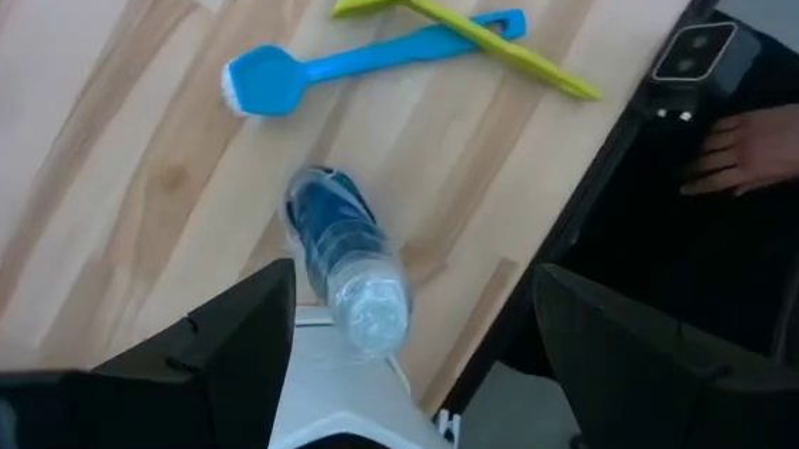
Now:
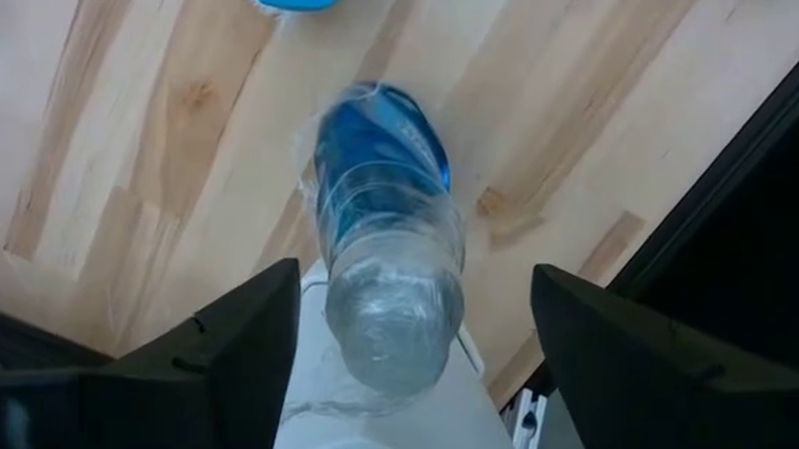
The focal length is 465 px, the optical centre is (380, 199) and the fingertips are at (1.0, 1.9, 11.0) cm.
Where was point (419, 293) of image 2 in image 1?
[393, 289]
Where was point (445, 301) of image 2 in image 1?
[406, 296]
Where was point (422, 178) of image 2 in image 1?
[375, 229]
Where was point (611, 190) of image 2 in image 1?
[492, 243]
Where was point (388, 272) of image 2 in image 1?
[375, 278]
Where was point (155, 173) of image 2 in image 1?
[129, 244]
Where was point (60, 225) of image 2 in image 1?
[29, 295]
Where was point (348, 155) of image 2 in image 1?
[325, 216]
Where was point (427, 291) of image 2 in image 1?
[397, 288]
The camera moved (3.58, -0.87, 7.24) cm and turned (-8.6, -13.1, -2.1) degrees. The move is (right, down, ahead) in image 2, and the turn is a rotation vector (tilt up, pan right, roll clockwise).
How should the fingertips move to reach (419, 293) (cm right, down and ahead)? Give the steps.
In image 1: (393, 289)
Lens distortion: small
With the camera's turn undone = (393, 289) rotated by (8.6, 13.1, 2.1) degrees = (499, 222)
Shift in x = 499 − 419 = 80 px
Pixels from centre = 499 − 380 = 119 px
Depth = (focal length × move right − pixels from centre × move ahead) / shift = (465 × 3.58 − 119 × 7.24) / 80 = (1664.7 − 861.56) / 80 = 803.14 / 80 = 10.0 cm
Right of the camera = (x − centre x) × depth / focal length = (419 − 380) × 10.0 / 465 = 0.8 cm
Down from the camera = (y − centre y) × depth / focal length = (293 − 199) × 10.0 / 465 = 2.0 cm
Offset = (right, down, depth) − fingertips = (0.8, 2.0, 10.0) − (1.0, 1.9, 11.0) = (-0.2, 0.1, -1.0) cm
Is that point where the fingertips would close? yes
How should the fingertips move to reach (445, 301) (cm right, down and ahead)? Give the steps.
In image 1: (406, 296)
Lens distortion: small
With the camera's turn undone = (406, 296) rotated by (8.6, 13.1, 2.1) degrees = (512, 230)
Shift in y = 230 − 301 = -71 px
Pixels from centre = 230 − 199 = 31 px
Depth = (focal length × move down − pixels from centre × move ahead) / shift = (465 × (-0.87) − 31 × 7.24) / (-71) = (-404.55 − 224.44) / (-71) = -628.99 / (-71) = 8.9 cm
Right of the camera = (x − centre x) × depth / focal length = (445 − 380) × 8.9 / 465 = 1.2 cm
Down from the camera = (y − centre y) × depth / focal length = (301 − 199) × 8.9 / 465 = 2.0 cm
Offset = (right, down, depth) − fingertips = (1.2, 2.0, 8.9) − (1.0, 1.9, 11.0) = (0.2, 0.1, -2.1) cm
Is that point where the fingertips would close? yes
